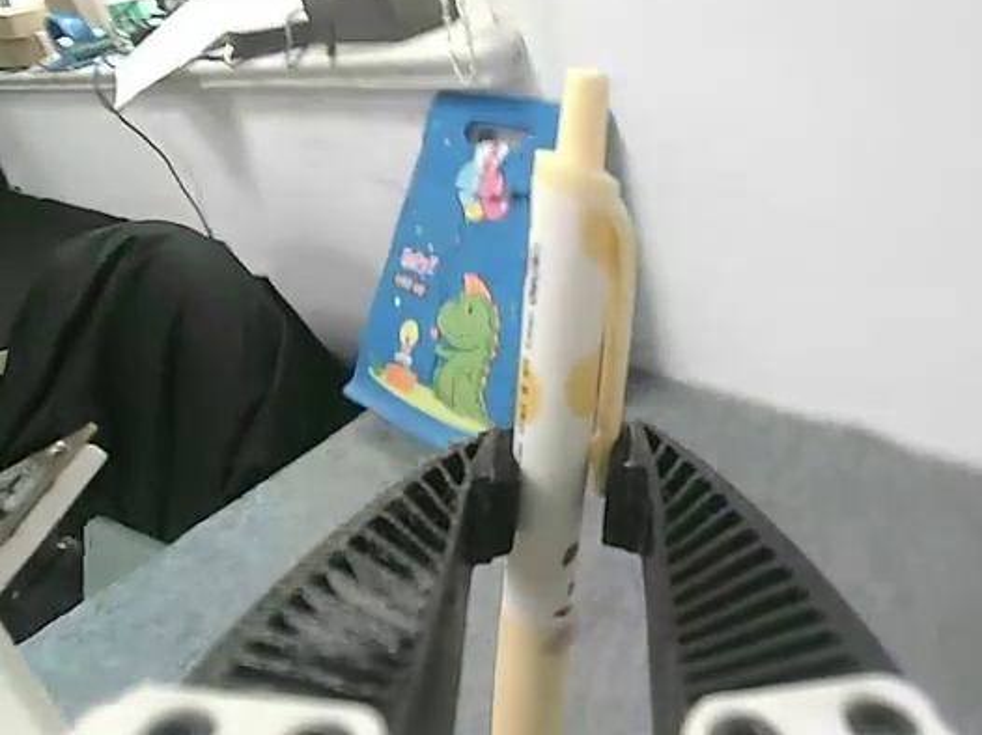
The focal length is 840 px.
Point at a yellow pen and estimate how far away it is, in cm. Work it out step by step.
Pixel: (561, 269)
Endpoints: (520, 400), (622, 408)
Size in pixels = √((622 - 520)² + (408 - 400)²) = 102 px
Actual size ≈ 1.5 cm
Depth = focal length · actual size / size in pixels = 840 · 1.5 / 102 = 12.4 cm
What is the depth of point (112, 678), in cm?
51.2
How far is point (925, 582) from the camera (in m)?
0.429
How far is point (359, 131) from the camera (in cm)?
77.1
